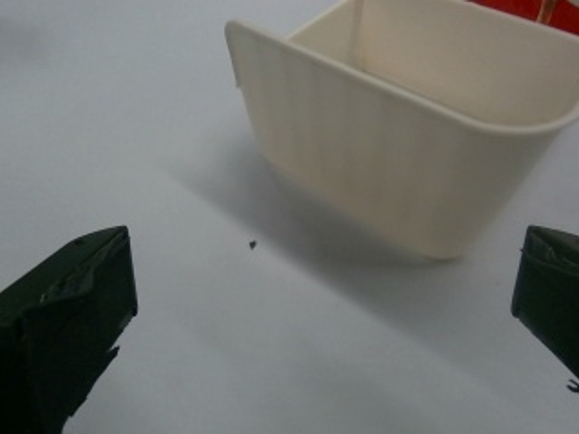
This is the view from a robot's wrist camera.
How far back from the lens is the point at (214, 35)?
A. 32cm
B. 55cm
A
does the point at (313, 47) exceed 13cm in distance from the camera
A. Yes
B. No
A
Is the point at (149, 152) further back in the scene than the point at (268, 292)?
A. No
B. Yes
B
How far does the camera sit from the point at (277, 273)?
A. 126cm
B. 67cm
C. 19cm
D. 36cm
C
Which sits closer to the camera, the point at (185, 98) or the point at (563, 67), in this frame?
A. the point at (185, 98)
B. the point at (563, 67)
B
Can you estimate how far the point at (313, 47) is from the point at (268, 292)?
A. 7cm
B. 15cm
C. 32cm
B
